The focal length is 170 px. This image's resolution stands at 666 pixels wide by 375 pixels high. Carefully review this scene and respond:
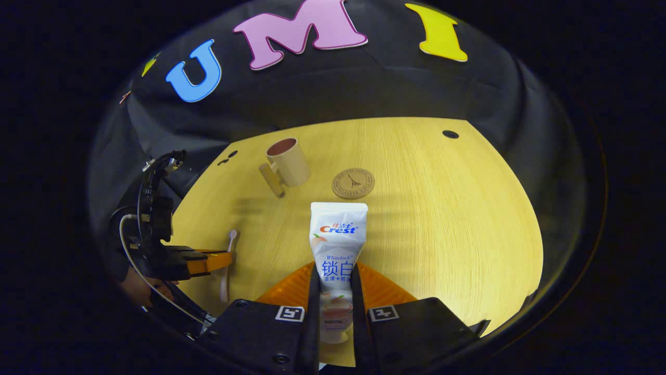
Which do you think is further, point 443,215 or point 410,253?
point 443,215

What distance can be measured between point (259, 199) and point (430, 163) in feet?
1.375

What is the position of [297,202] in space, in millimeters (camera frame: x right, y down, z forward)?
(-75, 26, 349)

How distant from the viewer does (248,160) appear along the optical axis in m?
0.519

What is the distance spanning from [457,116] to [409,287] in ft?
2.088

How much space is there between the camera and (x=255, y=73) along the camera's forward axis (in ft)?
1.192

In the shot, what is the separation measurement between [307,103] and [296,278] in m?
0.569

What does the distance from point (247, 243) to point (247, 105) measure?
1.765 feet

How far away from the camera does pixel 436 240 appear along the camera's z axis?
0.730ft

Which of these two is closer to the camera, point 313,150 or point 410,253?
point 410,253

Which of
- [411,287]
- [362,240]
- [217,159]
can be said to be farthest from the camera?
[217,159]

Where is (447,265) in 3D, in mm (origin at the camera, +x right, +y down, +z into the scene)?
(174, 127, 187)

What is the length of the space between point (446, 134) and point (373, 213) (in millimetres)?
384

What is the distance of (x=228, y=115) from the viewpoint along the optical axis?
51.8 centimetres

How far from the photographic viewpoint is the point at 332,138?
496 millimetres

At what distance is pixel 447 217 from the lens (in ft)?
0.797

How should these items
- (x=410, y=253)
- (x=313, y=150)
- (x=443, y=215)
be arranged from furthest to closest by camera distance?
(x=313, y=150)
(x=443, y=215)
(x=410, y=253)

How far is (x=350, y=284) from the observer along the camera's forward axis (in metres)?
0.109

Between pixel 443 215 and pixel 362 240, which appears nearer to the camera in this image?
pixel 362 240

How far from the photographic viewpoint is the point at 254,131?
614 millimetres

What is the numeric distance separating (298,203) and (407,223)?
0.719ft

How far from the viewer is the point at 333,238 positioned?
123 mm

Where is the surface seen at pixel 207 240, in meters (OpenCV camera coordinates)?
(-0.335, 0.147, 0.334)
